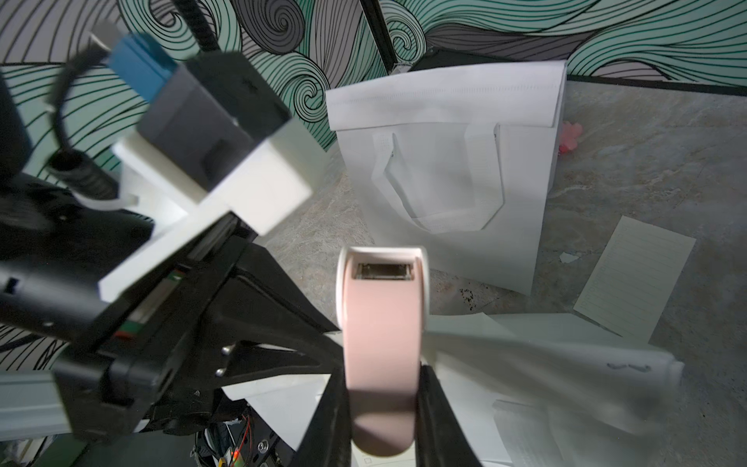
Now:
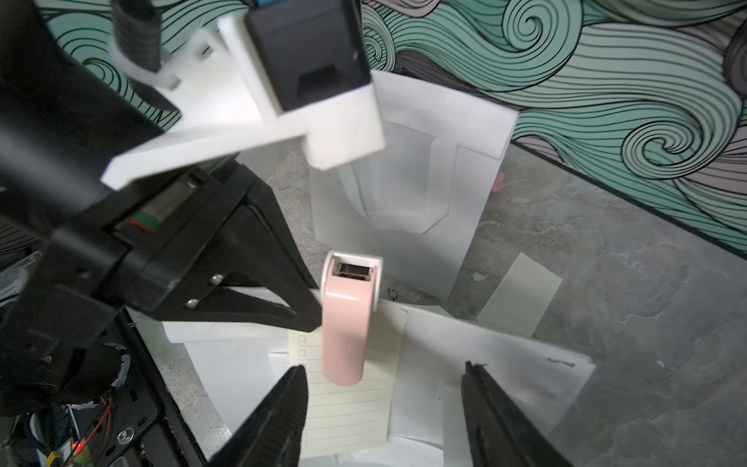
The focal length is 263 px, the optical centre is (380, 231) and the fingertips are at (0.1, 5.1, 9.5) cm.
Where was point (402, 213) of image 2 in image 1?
[453, 214]
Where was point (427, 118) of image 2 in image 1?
[454, 106]
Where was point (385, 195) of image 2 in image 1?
[431, 199]
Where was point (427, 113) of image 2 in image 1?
[453, 100]
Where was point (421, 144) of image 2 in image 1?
[455, 136]
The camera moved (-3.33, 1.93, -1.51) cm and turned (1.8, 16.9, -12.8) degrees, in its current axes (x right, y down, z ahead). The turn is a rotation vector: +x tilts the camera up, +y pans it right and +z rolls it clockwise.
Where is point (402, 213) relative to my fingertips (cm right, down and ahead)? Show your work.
Same point in image 1: (453, 214)
Lens distortion: small
Without the rotation = (453, 214) rotated by (-1.8, -16.9, 12.8) degrees = (375, 230)
Shift in x = 375 - 402 = -27 px
Pixels from centre = 375 - 380 = -5 px
Depth = (focal length × move right - pixels from centre × move ahead) / shift = (263 × (-3.33) - (-5) × (-1.51)) / (-27) = (-875.79 - 7.55) / (-27) = -883.34 / (-27) = 32.7 cm
Right of the camera ≈ 2.8 cm
Down from the camera ≈ -2.0 cm
From the fingertips = (right, down, depth) - fingertips = (2.8, -2.0, 32.7) - (0.1, 5.1, 9.5) = (2.7, -7.1, 23.2) cm
Between the fingers? no
